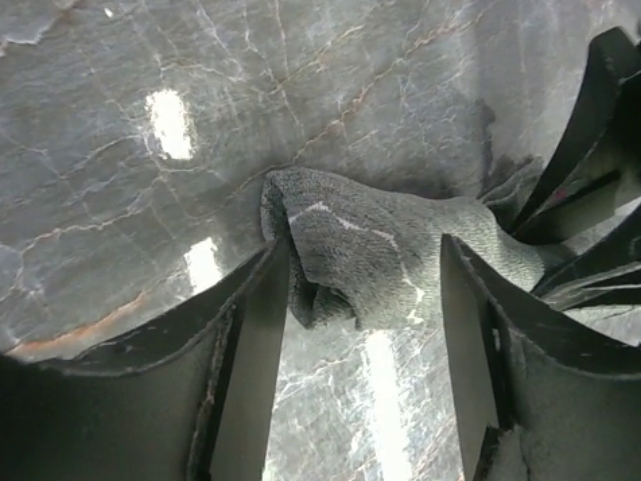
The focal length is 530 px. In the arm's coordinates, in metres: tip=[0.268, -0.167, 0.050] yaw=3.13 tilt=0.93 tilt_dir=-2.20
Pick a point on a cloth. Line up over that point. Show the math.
Cloth: at (364, 243)
Going straight down, the gripper lands at: (309, 231)
Offset right in the image ≈ 0.015 m
Offset up in the image ≈ -0.004 m
Image right, in the arm's axes = (cos(yaw), sin(yaw)) = (cos(3.13), sin(3.13)) = (-1.000, 0.012)
Image up, in the arm's axes = (-sin(yaw), cos(yaw)) = (-0.012, -1.000)
Move = offset right · image right + offset up · image up = 0.015 · (-1.000, 0.012) + (-0.004) · (-0.012, -1.000) = (-0.015, 0.004) m
New position = tip + move = (0.268, -0.167) + (-0.015, 0.004) = (0.253, -0.163) m
Length of the move = √((-0.015)² + 0.004²) = 0.016 m
Lined up to begin with (within 0.02 m)? 0.016 < 0.02, so yes
